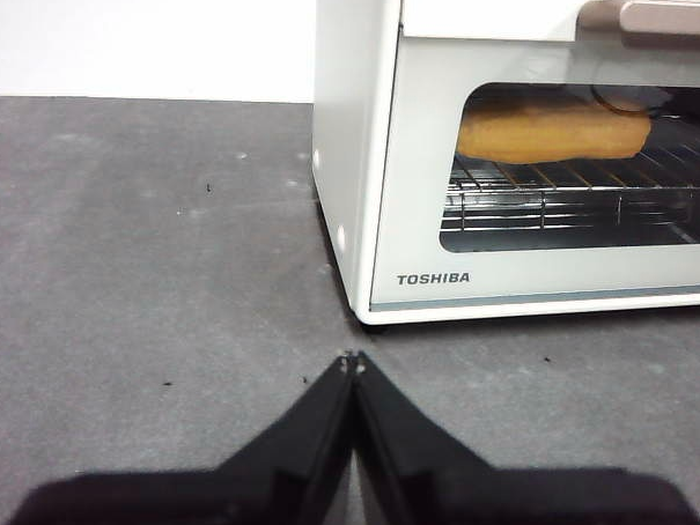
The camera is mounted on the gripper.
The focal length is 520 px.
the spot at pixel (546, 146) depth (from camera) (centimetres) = 25.5
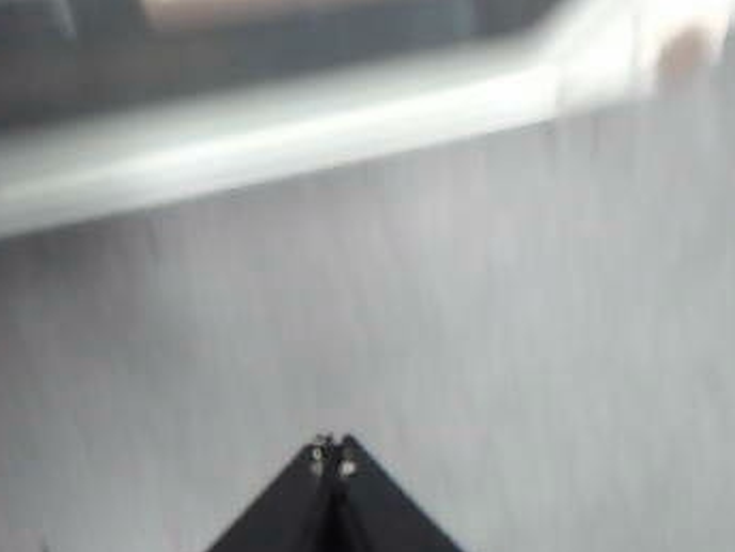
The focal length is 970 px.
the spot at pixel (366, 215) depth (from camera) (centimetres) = 41.9
